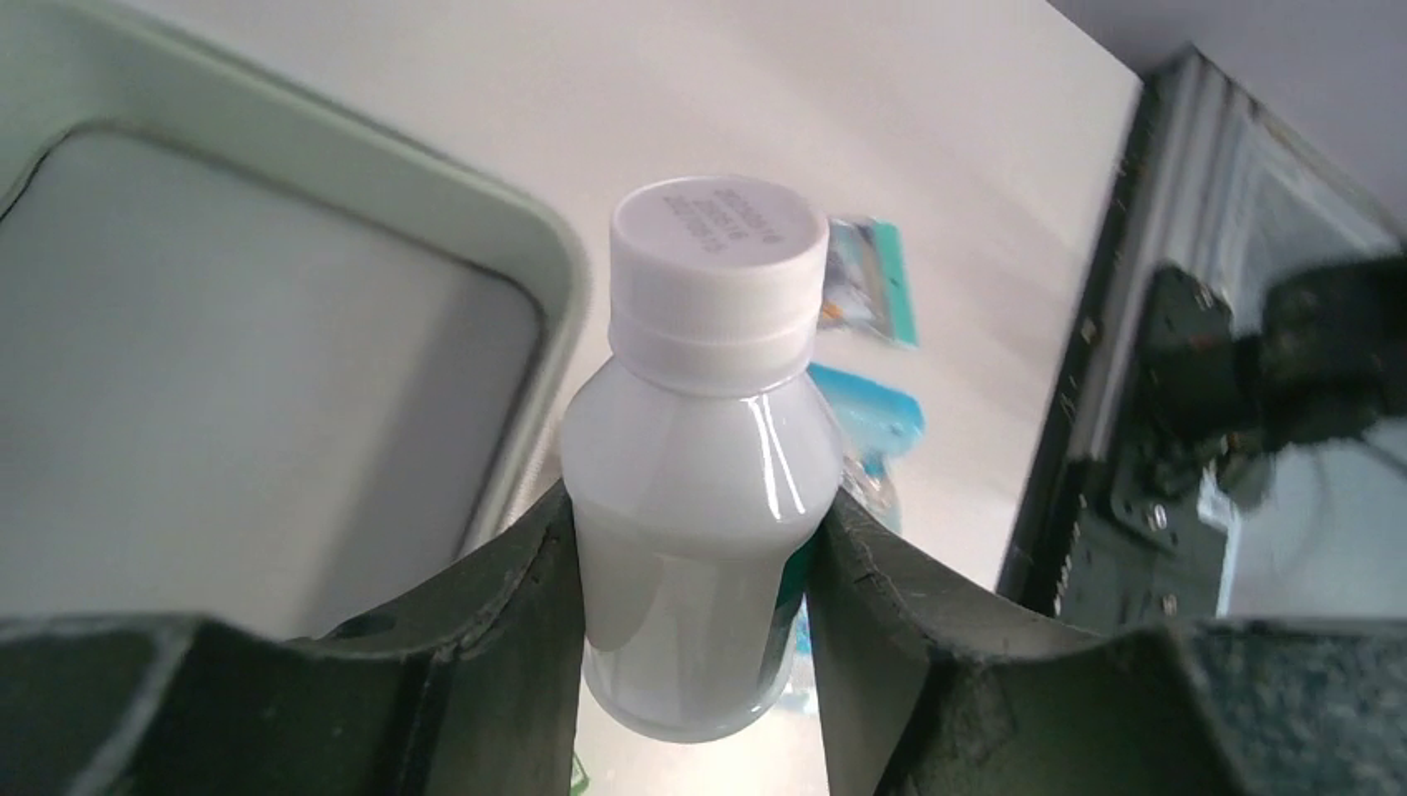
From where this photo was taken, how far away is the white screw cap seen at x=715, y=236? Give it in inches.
The white screw cap seen at x=715, y=236 sits about 3.5 in away.

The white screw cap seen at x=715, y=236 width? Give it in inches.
Something like 1.1 in.

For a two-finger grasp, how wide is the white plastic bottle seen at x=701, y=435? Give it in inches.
It measures about 1.7 in.

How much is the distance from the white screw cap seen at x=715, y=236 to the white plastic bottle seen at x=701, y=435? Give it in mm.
approx 26 mm

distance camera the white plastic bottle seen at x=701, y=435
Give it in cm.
The white plastic bottle seen at x=701, y=435 sits about 9.7 cm away.

